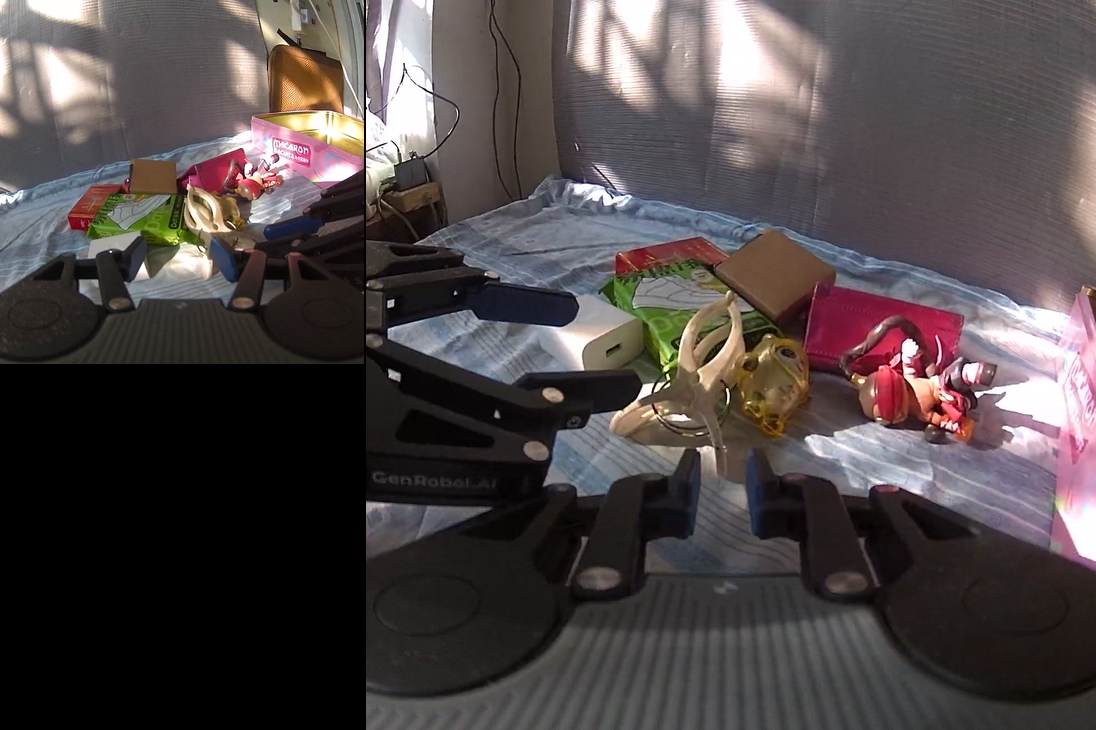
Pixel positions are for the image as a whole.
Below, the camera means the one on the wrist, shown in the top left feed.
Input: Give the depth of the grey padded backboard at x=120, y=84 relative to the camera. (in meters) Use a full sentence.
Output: The grey padded backboard at x=120, y=84 appears at a camera distance of 0.358m.
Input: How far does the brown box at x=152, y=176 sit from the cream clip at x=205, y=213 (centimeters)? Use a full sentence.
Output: The Euclidean distance from the cream clip at x=205, y=213 to the brown box at x=152, y=176 measures 12.5cm.
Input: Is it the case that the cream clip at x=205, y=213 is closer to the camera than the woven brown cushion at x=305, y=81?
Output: yes
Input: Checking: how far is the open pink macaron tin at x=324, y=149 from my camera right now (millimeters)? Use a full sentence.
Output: The distance between the lens and the open pink macaron tin at x=324, y=149 is 245mm.
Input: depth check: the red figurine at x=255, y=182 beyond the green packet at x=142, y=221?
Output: yes
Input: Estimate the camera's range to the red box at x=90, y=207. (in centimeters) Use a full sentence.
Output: From where the picture was taken, the red box at x=90, y=207 is about 25.9cm away.
